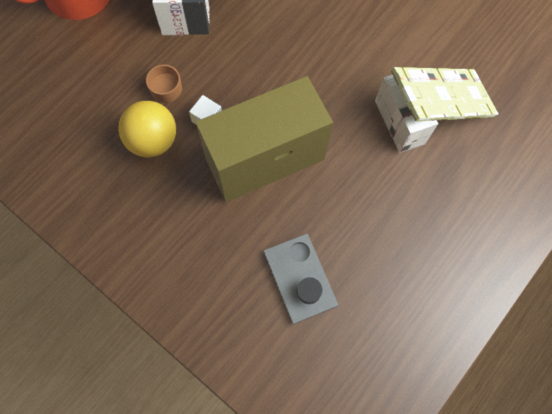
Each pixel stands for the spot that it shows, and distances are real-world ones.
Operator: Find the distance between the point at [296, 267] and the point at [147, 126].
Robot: 9.2 inches
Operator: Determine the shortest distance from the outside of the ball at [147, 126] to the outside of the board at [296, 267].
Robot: 6.5 inches
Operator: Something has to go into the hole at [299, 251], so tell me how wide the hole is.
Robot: 0.9 inches
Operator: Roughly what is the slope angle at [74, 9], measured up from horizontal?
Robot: 90 degrees
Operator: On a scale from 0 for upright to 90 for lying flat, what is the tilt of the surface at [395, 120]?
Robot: 0 degrees
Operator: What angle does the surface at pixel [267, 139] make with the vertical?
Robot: 90 degrees
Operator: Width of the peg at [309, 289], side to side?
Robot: 1.1 inches
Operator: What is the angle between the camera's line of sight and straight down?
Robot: 18 degrees
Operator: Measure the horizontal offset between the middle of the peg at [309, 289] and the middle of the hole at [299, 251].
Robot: 1.9 inches
